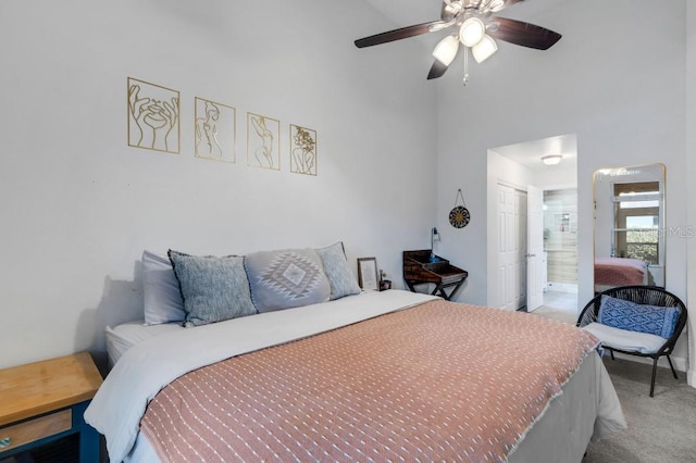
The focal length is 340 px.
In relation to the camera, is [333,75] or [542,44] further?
[333,75]

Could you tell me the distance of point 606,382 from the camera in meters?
1.77

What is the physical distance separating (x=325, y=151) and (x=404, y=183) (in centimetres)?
119

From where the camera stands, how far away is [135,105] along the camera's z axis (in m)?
1.98

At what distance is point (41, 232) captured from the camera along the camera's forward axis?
5.52 feet

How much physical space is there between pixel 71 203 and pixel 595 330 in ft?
12.4

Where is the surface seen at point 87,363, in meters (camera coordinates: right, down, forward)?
(-1.27, 0.64, 1.65)

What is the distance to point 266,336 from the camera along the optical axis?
152 cm

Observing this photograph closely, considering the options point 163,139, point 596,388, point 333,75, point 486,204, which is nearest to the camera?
point 596,388

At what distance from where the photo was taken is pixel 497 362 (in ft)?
4.05

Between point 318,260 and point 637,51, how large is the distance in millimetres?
3375

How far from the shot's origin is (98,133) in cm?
185

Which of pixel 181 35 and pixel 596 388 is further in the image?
pixel 181 35

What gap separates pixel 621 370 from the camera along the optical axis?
2.96 meters

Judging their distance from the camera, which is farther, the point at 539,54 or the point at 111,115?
the point at 539,54

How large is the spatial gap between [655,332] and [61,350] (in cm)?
404

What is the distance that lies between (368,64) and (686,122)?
2718 mm

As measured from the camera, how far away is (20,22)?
165 cm

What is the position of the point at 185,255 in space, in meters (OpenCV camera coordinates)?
(-0.92, 0.14, 1.92)

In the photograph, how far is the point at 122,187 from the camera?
6.32 feet

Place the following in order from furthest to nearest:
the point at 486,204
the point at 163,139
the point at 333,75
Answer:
1. the point at 486,204
2. the point at 333,75
3. the point at 163,139

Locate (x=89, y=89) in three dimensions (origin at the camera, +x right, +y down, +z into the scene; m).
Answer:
(-1.39, -0.77, 1.83)

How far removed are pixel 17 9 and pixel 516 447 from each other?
9.00 ft
